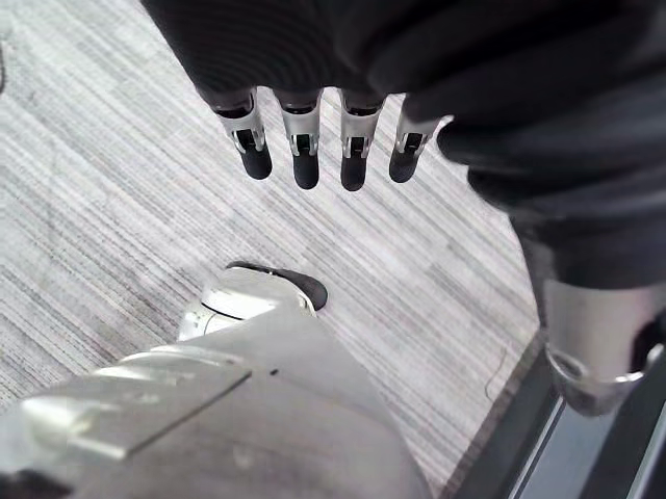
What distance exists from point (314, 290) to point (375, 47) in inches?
20.45

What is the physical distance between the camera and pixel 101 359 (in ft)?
1.625

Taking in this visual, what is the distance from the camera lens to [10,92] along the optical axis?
20.73 inches

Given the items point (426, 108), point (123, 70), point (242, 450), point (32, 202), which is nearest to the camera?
point (426, 108)

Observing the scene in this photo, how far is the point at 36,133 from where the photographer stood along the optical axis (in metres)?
0.526

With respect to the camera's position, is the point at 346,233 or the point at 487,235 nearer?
the point at 346,233

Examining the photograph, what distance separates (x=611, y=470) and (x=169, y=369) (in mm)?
683

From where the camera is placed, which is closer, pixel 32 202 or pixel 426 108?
pixel 426 108

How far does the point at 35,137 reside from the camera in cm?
52.4

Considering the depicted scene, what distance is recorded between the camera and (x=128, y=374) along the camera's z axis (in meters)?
0.120

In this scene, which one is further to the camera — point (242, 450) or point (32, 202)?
point (32, 202)

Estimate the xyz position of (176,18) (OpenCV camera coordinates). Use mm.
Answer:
(-34, -49, 64)

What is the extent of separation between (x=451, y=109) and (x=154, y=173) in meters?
0.615

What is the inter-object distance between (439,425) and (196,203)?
594 millimetres

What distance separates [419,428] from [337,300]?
0.273 meters

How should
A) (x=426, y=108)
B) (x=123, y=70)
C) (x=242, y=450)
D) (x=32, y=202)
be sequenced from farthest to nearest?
1. (x=123, y=70)
2. (x=32, y=202)
3. (x=242, y=450)
4. (x=426, y=108)

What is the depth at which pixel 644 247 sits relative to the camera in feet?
0.203

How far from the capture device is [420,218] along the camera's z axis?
2.114 feet

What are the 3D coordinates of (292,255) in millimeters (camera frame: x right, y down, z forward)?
(-93, -8, 584)

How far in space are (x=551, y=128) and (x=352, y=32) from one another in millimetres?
39

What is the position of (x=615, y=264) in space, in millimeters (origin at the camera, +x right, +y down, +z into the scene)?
(55, 1, 65)

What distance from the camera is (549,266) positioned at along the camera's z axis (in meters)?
0.074

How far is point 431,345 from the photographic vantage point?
60.7cm
